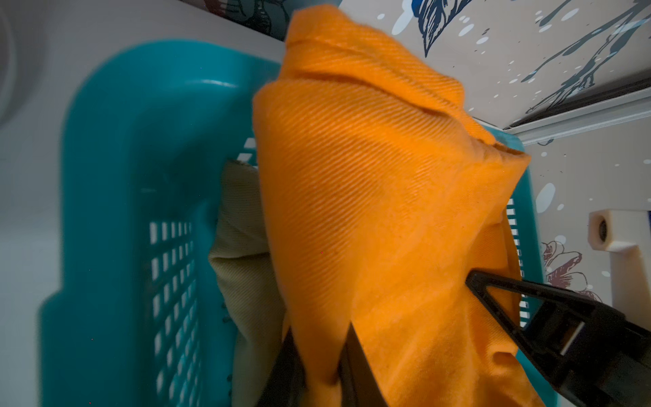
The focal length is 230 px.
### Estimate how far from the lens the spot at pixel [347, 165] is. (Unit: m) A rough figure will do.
About 0.07 metres.

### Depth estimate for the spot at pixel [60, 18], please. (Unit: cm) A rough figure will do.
Depth: 13 centimetres.

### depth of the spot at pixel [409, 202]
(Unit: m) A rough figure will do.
The depth is 0.09 metres.

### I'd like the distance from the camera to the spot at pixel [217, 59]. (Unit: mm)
I'd say 70 millimetres.

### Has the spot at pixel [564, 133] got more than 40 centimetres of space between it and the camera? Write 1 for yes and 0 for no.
1

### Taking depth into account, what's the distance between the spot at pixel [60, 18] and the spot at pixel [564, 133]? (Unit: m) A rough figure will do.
0.77 metres

